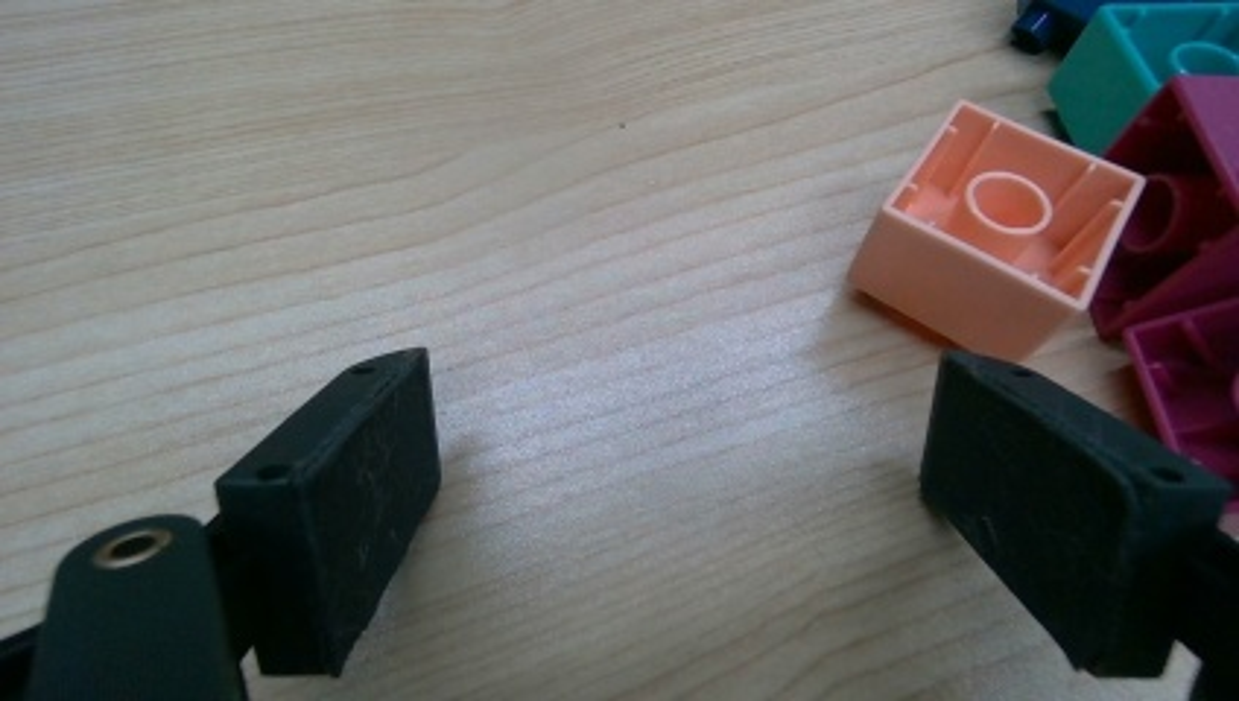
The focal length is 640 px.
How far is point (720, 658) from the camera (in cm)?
9.0
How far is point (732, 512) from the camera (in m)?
0.100
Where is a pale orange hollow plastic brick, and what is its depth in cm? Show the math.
Position in the image: (992, 238)
Edge pixels: (946, 335), (1038, 136)
Span in the image = sqrt((1038 - 946)^2 + (335 - 136)^2) = 219 px
Physical span: about 3.6 cm
Depth = focal length * physical span / span in the image = 640 * 3.6 / 219 = 10.5 cm
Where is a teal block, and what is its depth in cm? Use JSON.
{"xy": [1146, 45], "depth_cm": 12.6}
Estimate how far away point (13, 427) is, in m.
0.107
